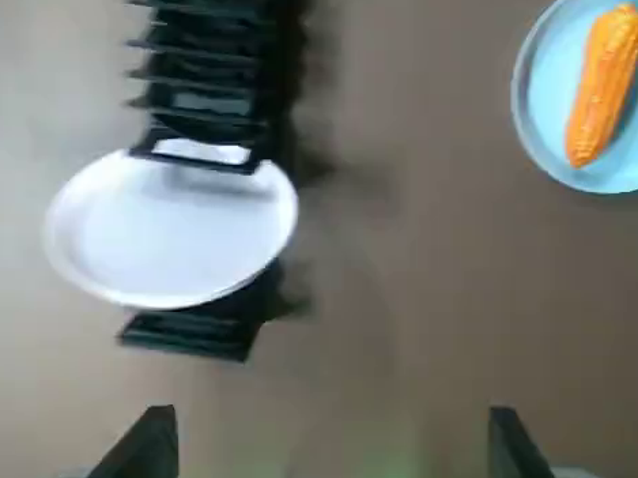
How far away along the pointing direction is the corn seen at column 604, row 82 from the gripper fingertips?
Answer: 287 millimetres.
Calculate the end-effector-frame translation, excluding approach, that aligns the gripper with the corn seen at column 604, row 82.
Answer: 201 millimetres right and 140 millimetres up.
